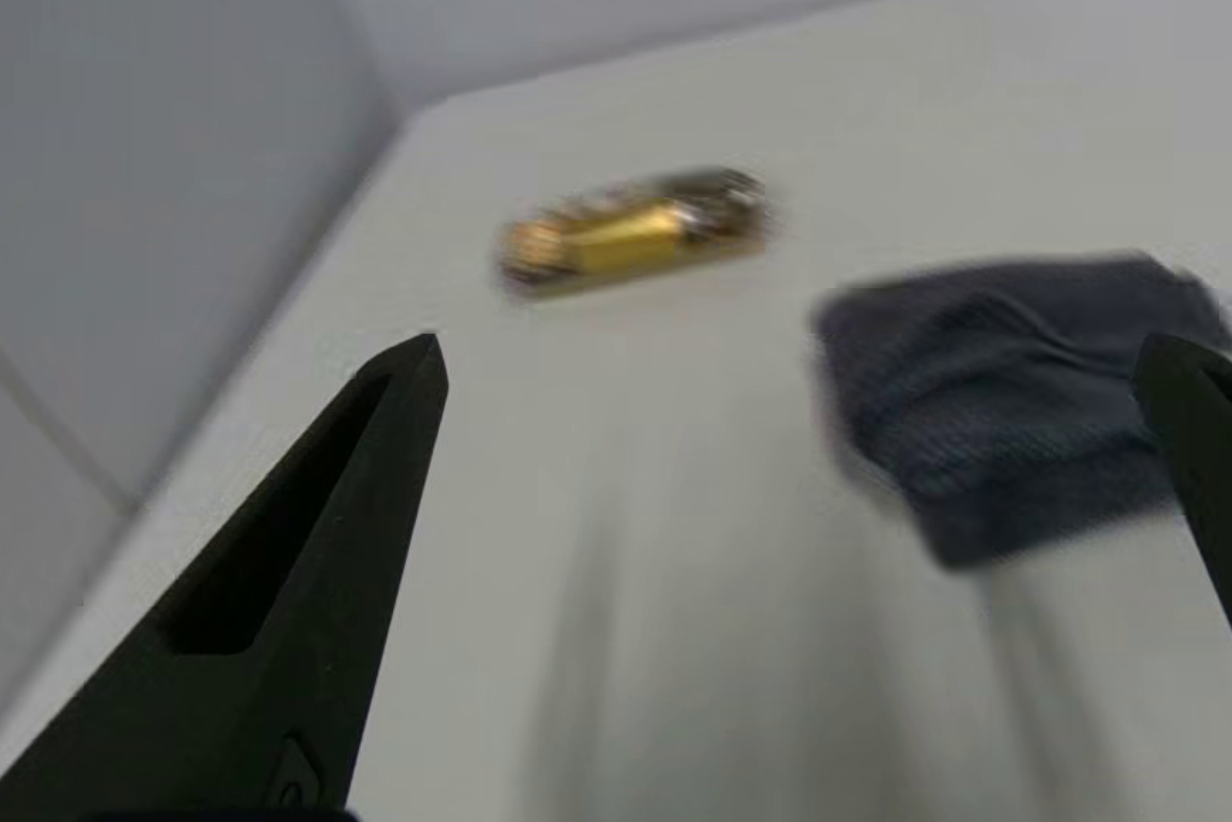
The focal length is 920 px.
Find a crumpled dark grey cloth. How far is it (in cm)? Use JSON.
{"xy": [1018, 396], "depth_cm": 22.8}
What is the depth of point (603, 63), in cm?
61.4
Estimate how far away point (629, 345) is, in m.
0.355
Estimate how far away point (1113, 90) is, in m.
0.417
